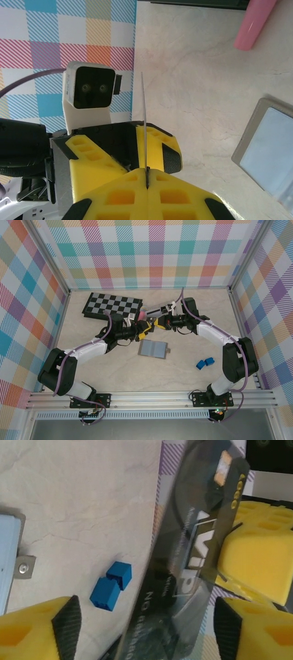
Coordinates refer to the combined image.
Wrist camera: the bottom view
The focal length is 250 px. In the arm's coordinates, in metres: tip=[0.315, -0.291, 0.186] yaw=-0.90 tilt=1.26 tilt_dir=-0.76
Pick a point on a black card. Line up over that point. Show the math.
Black card: at (194, 545)
Going straight down, the gripper lands at: (147, 610)
Gap right in the picture: about 0.015 m
Gap up in the picture: about 0.021 m
Picture right, in the arm's axes = (cos(yaw), sin(yaw)) = (cos(-0.90), sin(-0.90)) = (0.622, -0.783)
Picture up, in the arm's axes = (-sin(yaw), cos(yaw)) = (0.783, 0.622)
Move = gap right * picture right + gap up * picture up = 0.015 * (0.622, -0.783) + 0.021 * (0.783, 0.622) = (0.026, 0.001) m
Target = tip + move = (0.315, -0.291) + (0.026, 0.001) = (0.341, -0.290) m
Length of the move = sqrt(0.026^2 + 0.001^2) = 0.026 m
Lined up already (within 0.02 m)? 0.026 >= 0.02, so no
